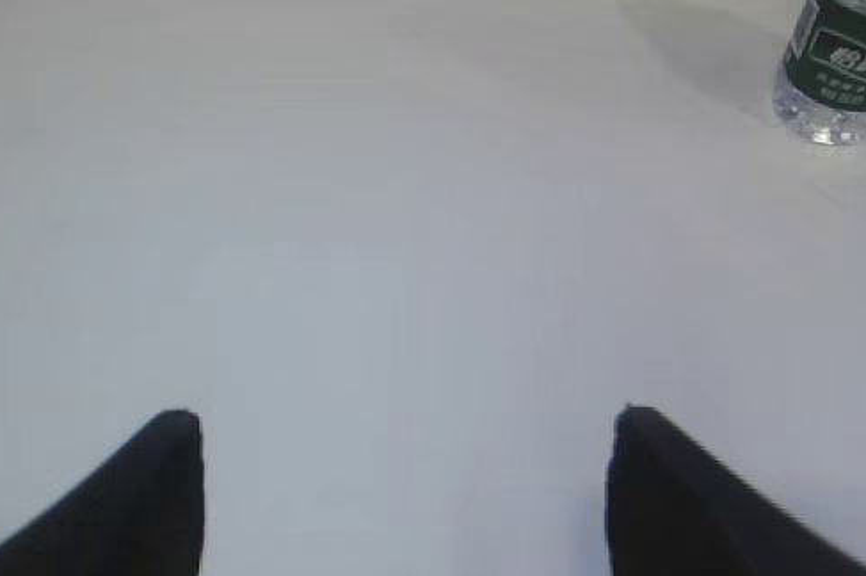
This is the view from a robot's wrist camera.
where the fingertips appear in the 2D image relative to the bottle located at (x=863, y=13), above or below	Below.
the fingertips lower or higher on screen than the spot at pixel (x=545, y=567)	Higher.
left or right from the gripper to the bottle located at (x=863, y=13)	Right.
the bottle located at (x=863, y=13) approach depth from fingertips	0.285 meters.
